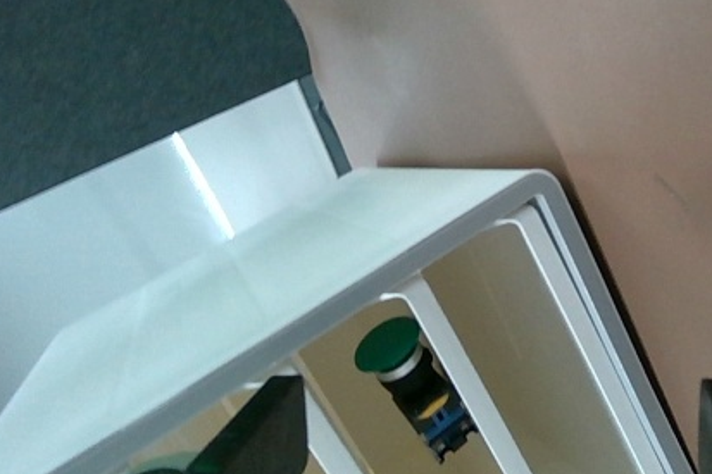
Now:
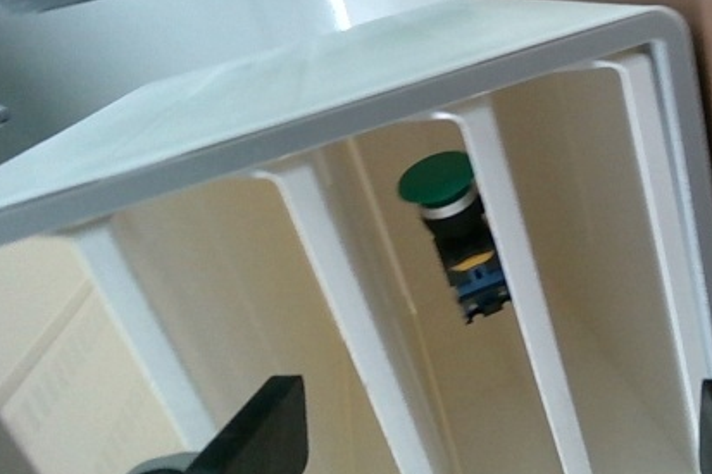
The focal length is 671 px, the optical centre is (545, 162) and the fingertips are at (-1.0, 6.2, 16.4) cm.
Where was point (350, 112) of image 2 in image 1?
[321, 313]
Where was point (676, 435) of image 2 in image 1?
out of view
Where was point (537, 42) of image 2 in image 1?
[452, 219]
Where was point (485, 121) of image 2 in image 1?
[423, 290]
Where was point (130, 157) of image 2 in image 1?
[137, 403]
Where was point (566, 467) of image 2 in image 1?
out of view
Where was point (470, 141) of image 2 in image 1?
[414, 309]
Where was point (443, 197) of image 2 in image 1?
[397, 360]
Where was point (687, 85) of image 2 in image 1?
[570, 222]
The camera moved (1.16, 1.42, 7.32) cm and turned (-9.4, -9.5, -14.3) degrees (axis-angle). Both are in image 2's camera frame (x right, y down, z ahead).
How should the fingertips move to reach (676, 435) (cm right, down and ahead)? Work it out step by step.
Match in image 1: out of view, so can't triangulate
Estimated depth ~ 38.3 cm
Right of the camera ~ 7.6 cm
Down from the camera ~ 15.7 cm
Offset = (right, down, depth) - fingertips = (7.6, 15.7, 38.3) - (-1.0, 6.2, 16.4) = (8.6, 9.5, 21.9) cm
Between the fingers? no
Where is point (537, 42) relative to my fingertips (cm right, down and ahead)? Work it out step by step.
Match in image 1: (452, 219)
Lens distortion: small
With the camera's turn undone = (452, 219) rotated by (9.4, 9.5, 14.3) degrees = (565, 99)
Shift in y = 99 - 42 = 57 px
Pixels from centre = 99 - 162 = -63 px
Depth = (focal length * move down - pixels from centre * move ahead) / shift = (671 * 1.42 - (-63) * 7.32) / 57 = (952.82 - (-461.16)) / 57 = 1413.98 / 57 = 24.8 cm
Right of the camera = (x - centre x) * depth / focal length = (537 - 545) * 24.8 / 671 = -0.3 cm
Down from the camera = (y - centre y) * depth / focal length = (42 - 162) * 24.8 / 671 = -4.4 cm
Offset = (right, down, depth) - fingertips = (-0.3, -4.4, 24.8) - (-1.0, 6.2, 16.4) = (0.7, -10.6, 8.4) cm
Between the fingers? no
